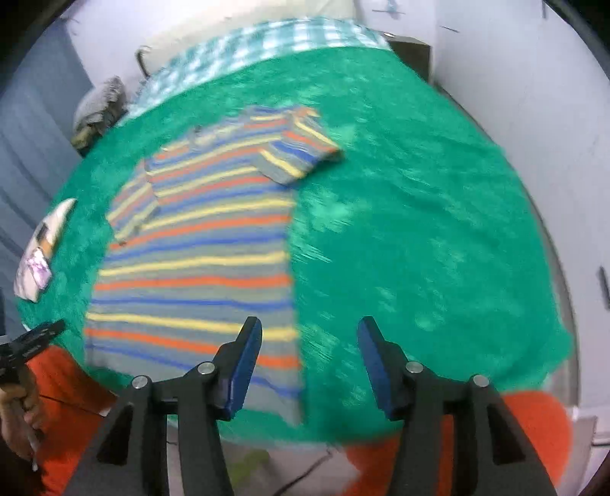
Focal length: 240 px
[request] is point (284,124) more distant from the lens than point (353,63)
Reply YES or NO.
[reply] NO.
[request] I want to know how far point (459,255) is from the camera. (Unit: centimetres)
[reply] 22.4cm.
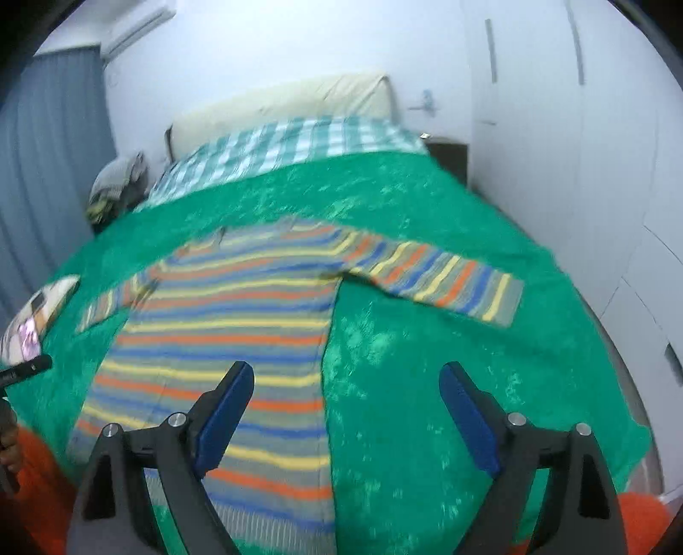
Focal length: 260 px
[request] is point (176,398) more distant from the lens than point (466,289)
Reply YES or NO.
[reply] NO.
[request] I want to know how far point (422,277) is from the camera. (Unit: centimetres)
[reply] 34.4cm.
